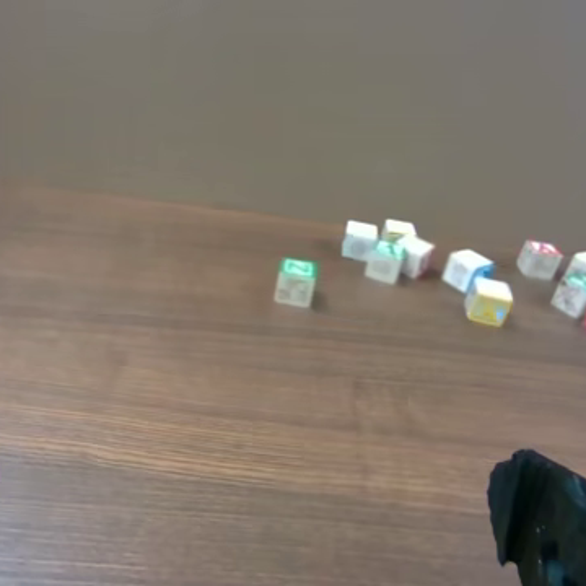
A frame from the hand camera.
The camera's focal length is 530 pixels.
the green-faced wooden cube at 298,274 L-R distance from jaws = 4.0 cm to the right.
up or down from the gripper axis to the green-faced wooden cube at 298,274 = Down.
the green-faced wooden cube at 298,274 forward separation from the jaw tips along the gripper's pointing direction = 33.8 cm.
